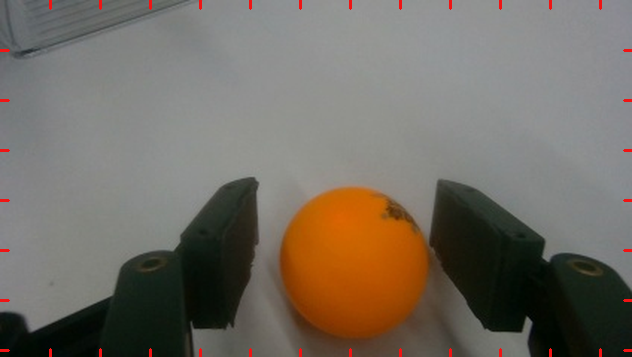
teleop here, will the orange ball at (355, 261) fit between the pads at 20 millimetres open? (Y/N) N.
